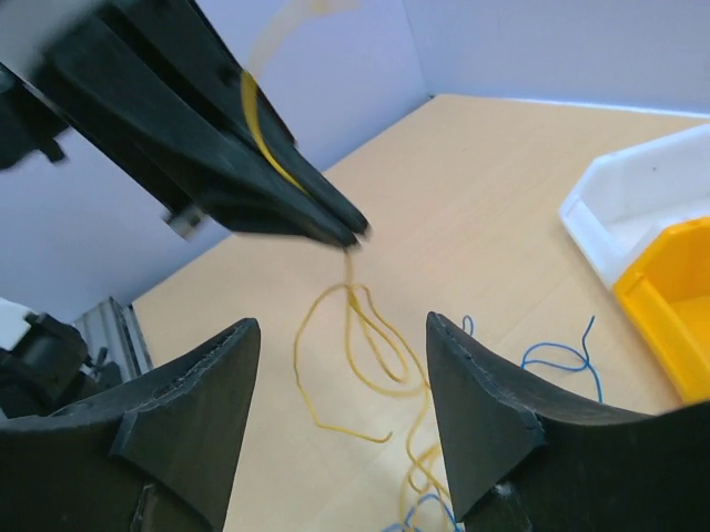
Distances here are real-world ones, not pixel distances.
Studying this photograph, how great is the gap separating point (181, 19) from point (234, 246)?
0.58 meters

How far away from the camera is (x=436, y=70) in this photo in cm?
87.9

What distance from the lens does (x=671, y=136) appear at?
1.319 feet

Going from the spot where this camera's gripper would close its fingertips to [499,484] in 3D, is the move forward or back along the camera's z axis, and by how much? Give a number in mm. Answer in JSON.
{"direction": "back", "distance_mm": 75}

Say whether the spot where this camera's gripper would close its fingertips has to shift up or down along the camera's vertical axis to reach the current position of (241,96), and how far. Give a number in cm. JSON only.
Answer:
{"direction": "up", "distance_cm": 8.7}

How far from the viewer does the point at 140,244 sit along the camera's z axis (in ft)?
2.42

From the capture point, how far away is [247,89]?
0.17 m

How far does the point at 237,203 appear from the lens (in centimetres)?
19.9

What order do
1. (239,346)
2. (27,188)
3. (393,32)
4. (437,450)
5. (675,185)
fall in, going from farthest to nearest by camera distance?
(393,32) > (27,188) > (675,185) > (437,450) > (239,346)

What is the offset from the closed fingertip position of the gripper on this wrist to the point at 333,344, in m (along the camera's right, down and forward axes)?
(-0.020, 0.061, 0.323)

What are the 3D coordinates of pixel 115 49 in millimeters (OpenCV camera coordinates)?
(-85, -77, 152)

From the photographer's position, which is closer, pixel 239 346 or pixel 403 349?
pixel 239 346

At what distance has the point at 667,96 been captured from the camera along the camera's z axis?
0.56 m

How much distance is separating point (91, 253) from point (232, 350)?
2.325ft

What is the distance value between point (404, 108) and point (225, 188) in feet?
2.67

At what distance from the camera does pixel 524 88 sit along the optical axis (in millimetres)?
734

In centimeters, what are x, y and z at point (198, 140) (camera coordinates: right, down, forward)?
(-6.0, -4.8, 16.4)

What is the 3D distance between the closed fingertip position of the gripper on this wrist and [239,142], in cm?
8.3

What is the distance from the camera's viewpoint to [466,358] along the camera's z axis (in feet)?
0.34

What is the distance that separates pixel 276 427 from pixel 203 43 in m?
0.34

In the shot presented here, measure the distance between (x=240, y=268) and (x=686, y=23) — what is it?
643mm

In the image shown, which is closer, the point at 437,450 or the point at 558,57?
the point at 437,450

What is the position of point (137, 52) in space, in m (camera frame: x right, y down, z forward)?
(-0.082, -0.080, 0.161)

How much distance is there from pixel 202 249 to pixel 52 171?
0.26 metres

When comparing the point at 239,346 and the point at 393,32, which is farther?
the point at 393,32

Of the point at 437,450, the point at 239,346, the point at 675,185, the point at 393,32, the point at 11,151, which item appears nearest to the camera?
the point at 239,346

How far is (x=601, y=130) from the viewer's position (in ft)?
1.92
